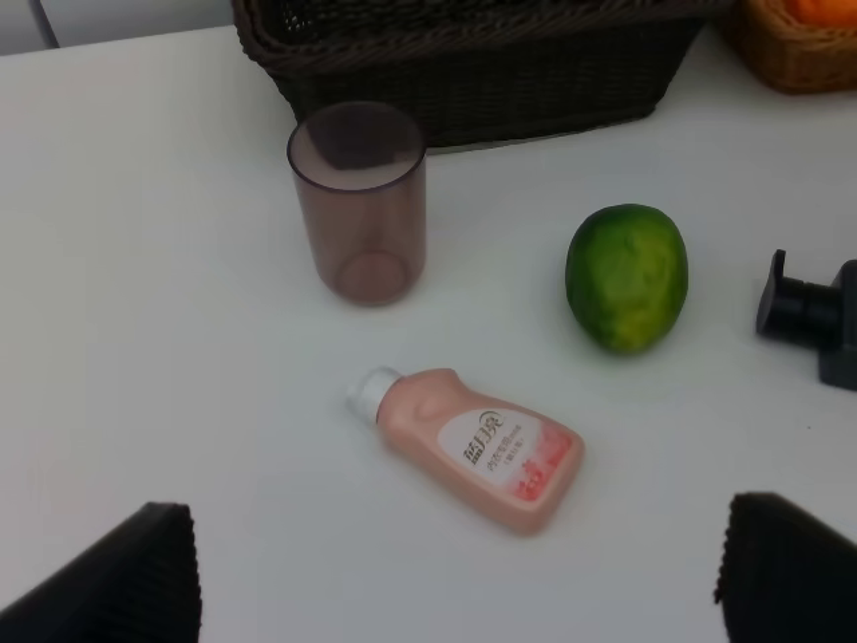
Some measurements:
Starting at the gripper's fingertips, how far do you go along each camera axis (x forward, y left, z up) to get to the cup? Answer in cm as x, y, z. (26.5, 3.9, 9.0)
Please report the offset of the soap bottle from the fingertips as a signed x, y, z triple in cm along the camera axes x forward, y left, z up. (25.2, -1.6, -2.5)
